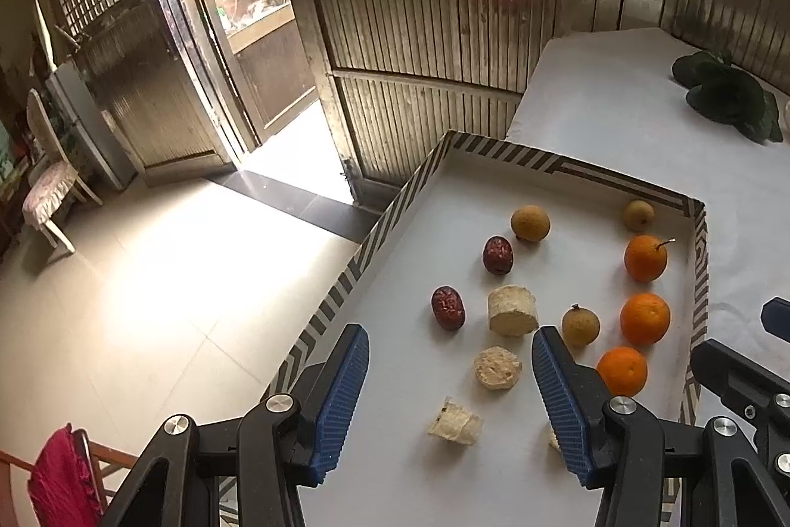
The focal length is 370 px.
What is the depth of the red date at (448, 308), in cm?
23.0
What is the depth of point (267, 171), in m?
1.603
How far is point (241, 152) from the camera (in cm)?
163.5
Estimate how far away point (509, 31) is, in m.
0.657
